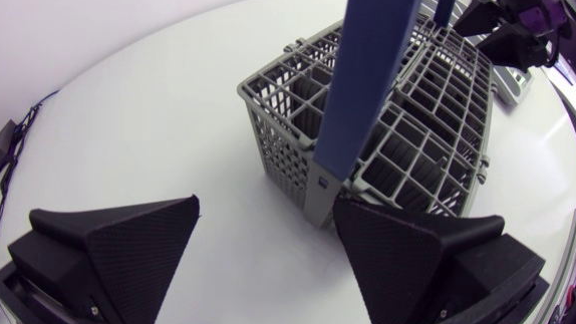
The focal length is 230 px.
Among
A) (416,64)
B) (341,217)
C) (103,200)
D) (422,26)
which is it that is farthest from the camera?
(103,200)

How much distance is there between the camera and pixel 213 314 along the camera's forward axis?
0.547 feet

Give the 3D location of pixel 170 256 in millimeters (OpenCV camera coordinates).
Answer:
(-44, 37, 73)

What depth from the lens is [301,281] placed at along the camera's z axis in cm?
18.3

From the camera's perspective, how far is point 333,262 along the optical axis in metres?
0.19

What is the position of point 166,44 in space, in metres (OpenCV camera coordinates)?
(-0.248, -0.239, 0.372)

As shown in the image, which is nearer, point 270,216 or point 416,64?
point 416,64

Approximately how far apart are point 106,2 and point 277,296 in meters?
0.62

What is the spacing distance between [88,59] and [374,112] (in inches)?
25.37

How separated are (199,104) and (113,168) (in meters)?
0.15

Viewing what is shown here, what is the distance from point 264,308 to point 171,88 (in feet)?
1.05

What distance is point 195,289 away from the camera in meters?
0.18

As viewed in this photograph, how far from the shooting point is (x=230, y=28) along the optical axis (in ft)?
1.25

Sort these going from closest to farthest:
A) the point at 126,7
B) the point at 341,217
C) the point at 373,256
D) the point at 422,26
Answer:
the point at 373,256 < the point at 341,217 < the point at 422,26 < the point at 126,7

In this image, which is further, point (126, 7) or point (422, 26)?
point (126, 7)

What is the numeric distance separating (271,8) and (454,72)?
420 mm

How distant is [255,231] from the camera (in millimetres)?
206

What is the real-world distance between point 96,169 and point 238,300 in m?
0.26

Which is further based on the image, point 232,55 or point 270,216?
point 232,55

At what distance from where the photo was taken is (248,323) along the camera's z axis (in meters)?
0.16

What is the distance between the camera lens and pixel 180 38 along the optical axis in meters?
0.38

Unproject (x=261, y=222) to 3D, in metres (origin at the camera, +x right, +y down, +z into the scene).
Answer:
(-0.025, 0.058, 0.210)

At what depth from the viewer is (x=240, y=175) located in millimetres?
234
